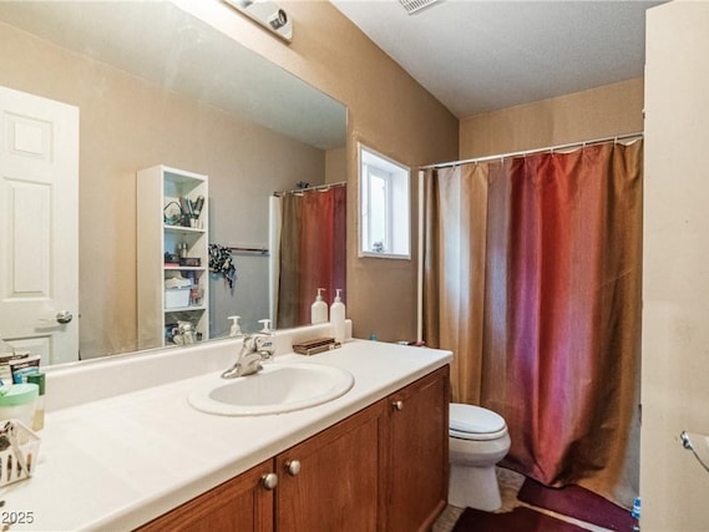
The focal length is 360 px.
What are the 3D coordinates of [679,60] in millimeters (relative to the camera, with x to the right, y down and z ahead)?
(769, -486, 831)

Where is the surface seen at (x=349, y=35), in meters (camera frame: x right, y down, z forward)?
(-0.02, -1.13, 1.76)

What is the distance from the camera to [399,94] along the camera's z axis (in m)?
2.12

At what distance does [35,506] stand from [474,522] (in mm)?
1733

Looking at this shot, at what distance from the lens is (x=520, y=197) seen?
2.06 meters

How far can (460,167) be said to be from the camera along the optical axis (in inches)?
88.2

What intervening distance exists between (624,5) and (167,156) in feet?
6.74

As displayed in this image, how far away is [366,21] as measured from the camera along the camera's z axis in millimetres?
1764

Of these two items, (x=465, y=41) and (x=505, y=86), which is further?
(x=505, y=86)

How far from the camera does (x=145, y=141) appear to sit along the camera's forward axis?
1.12 meters

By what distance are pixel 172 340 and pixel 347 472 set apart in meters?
0.68

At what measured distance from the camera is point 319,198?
5.59 feet

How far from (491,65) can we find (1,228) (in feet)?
7.64

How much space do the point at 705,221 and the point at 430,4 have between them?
144cm

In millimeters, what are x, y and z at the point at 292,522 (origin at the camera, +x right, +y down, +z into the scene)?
(-142, 587, 822)

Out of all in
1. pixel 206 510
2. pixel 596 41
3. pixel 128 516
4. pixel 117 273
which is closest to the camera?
pixel 128 516

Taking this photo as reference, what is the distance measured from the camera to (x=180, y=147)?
3.92 feet

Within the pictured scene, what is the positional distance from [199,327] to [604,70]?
2.61 metres

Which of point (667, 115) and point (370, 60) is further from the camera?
point (370, 60)

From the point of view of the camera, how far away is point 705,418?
81 cm

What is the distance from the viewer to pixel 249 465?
722mm

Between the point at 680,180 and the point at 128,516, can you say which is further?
the point at 680,180

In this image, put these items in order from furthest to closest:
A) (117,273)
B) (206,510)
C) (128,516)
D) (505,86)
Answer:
(505,86) > (117,273) > (206,510) > (128,516)
